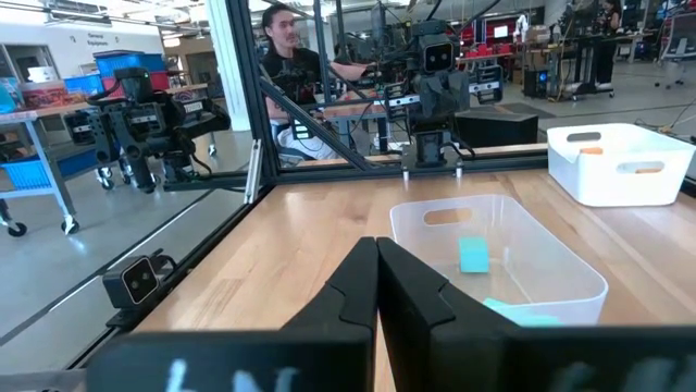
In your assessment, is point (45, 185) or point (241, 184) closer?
point (241, 184)

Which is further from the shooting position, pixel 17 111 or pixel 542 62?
pixel 542 62

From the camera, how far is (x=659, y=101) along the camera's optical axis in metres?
3.933

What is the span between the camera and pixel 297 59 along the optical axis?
7.172 feet

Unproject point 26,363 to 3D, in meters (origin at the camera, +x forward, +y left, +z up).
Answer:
(1.589, 1.458, -0.776)

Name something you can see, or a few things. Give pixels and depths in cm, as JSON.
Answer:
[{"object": "person", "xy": [285, 44], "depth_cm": 210.9}]

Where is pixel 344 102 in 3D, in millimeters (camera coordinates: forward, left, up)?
(2174, 13, 558)

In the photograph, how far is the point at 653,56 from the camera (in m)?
4.519

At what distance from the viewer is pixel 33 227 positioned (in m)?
3.239

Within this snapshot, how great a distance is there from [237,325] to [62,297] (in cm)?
236.6

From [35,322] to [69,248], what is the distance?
101.3 cm

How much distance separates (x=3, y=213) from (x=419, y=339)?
14.048 feet

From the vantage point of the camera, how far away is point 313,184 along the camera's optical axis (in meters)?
0.791

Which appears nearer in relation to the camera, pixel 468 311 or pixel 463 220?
pixel 468 311

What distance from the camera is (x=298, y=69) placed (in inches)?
86.24

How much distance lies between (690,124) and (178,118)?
14.644 ft

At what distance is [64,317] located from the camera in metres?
1.891

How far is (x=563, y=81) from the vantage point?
4.720m
